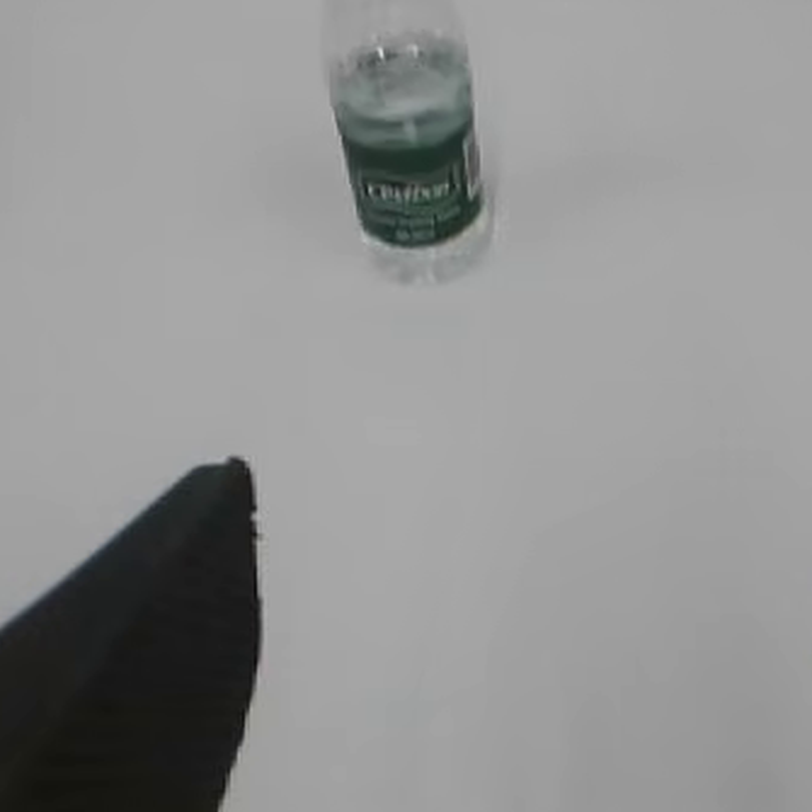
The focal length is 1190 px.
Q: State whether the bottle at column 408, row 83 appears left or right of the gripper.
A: Left
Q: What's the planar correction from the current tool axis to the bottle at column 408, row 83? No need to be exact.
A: 4 cm left, then 5 cm down
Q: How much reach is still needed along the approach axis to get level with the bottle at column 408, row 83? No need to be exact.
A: 34 cm
